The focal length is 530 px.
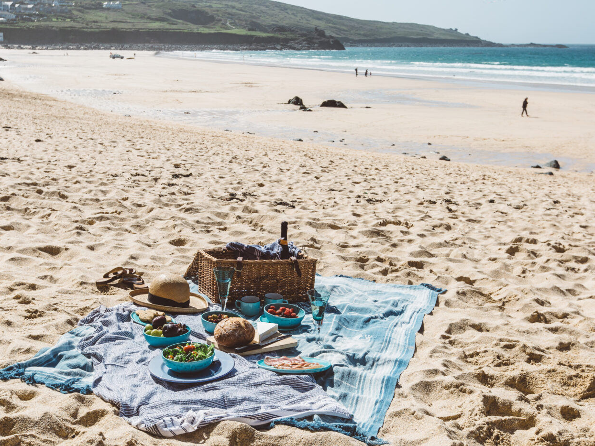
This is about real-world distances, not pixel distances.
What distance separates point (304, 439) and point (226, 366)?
76cm

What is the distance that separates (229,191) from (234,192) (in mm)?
133

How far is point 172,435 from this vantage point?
2.66 m

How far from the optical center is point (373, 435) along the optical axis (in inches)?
111

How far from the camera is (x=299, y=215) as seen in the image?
7.12 metres

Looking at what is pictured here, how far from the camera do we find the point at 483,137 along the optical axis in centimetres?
1786

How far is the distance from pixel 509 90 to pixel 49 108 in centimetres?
2974

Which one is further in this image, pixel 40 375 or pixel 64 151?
pixel 64 151

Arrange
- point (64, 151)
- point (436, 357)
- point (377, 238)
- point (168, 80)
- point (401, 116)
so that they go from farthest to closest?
point (168, 80)
point (401, 116)
point (64, 151)
point (377, 238)
point (436, 357)

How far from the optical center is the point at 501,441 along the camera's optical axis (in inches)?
114

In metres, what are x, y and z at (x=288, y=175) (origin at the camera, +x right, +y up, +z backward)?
(-0.17, 0.87, -9.67)

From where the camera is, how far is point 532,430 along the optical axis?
3.01 meters

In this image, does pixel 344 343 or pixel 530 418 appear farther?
pixel 344 343

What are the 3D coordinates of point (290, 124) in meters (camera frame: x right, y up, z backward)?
(-0.26, 3.63, -19.30)

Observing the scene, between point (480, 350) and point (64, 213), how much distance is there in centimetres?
495

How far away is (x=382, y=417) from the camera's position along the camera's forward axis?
3.01m

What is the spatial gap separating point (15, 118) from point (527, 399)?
48.0 ft

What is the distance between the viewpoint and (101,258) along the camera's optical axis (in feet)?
17.0

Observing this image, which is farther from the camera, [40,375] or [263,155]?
[263,155]

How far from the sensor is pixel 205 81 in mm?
37408

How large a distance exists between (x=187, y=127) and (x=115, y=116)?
9.70ft

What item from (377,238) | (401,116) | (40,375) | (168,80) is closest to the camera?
(40,375)

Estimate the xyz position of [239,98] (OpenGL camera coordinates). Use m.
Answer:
(-2.95, 6.37, -26.91)
